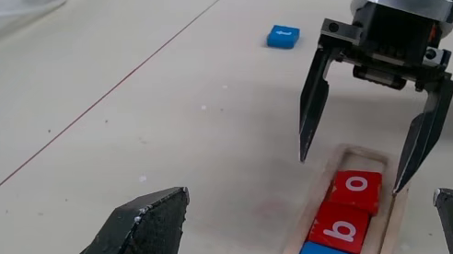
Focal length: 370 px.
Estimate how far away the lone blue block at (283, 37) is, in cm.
40.6
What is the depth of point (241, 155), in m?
0.278
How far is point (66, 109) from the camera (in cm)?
32.2
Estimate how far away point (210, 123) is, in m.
0.303
